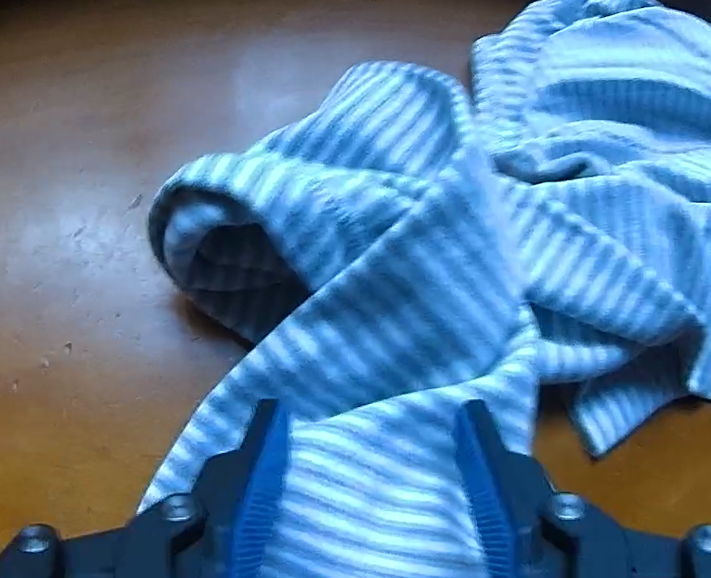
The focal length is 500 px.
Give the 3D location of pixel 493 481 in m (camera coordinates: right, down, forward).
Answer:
(0.025, 0.035, 0.084)

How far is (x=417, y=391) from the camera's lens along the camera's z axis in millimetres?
126

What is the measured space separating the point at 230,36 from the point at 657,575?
0.772 ft

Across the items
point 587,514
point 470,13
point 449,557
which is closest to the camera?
point 587,514

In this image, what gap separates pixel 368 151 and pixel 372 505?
95 millimetres

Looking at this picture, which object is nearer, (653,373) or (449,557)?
(449,557)

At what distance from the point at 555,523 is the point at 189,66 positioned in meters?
0.202

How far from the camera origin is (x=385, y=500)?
0.381 ft

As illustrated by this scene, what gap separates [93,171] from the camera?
0.157m

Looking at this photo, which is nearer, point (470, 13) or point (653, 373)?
point (653, 373)

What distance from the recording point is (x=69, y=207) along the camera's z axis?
15.0 cm

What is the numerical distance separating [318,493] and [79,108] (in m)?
0.166

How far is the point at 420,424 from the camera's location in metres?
0.121

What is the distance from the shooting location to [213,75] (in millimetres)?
186

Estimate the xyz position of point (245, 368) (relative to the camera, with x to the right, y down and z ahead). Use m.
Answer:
(-0.027, 0.020, 0.122)

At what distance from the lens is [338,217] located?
0.122 meters

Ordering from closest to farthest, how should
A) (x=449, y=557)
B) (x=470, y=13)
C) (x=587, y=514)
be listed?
(x=587, y=514) < (x=449, y=557) < (x=470, y=13)

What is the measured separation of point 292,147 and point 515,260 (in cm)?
7.3

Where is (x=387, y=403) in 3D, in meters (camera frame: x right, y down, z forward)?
(0.008, 0.029, 0.123)

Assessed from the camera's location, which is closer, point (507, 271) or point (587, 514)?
point (587, 514)

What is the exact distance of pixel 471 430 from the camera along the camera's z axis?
101mm

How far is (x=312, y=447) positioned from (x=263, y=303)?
0.047m

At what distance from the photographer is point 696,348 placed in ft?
0.515
